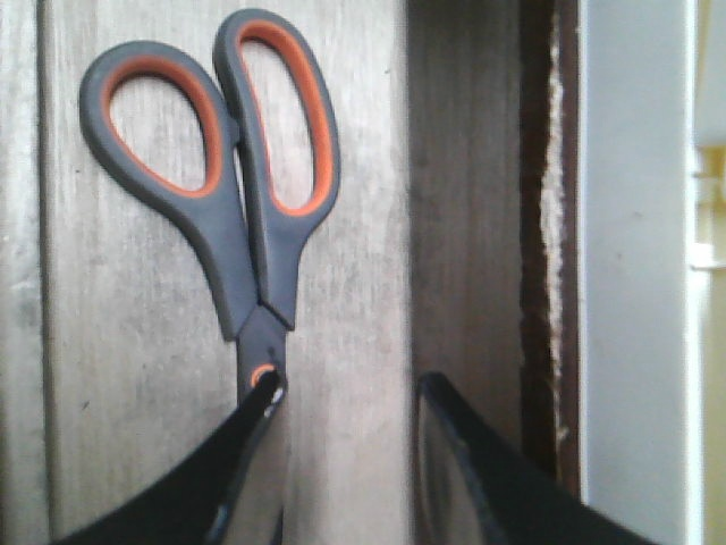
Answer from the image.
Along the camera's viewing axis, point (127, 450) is 6.6 inches out.
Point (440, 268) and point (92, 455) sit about 5.6 inches from each other.
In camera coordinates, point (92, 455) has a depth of 6.4 inches.
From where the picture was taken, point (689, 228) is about 5.0 inches away.
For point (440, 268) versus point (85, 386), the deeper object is point (440, 268).
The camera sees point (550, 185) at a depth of 5.8 inches.
